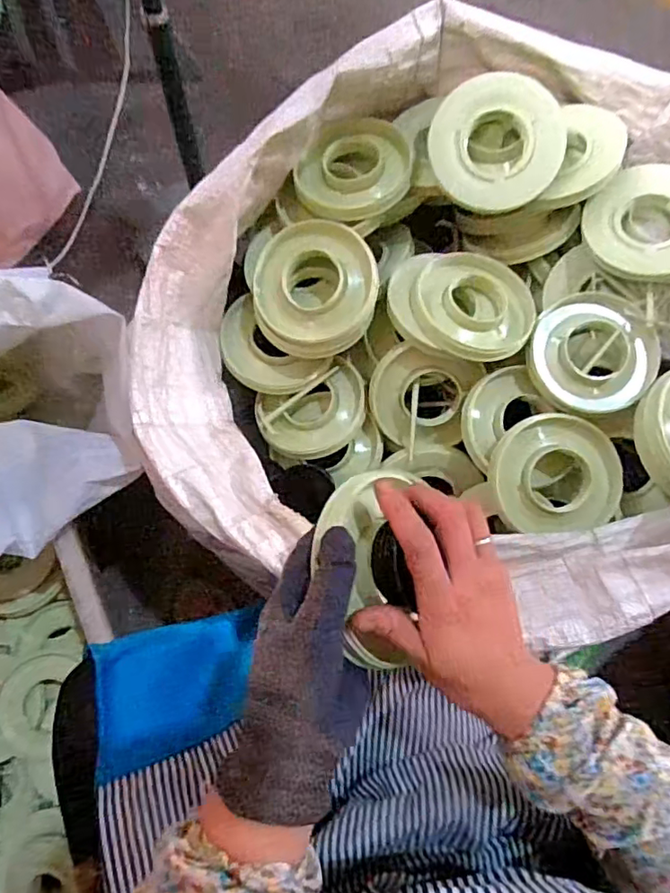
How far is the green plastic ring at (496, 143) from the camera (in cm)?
56.6
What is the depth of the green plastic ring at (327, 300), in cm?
59.9
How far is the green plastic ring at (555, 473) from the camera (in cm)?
57.9
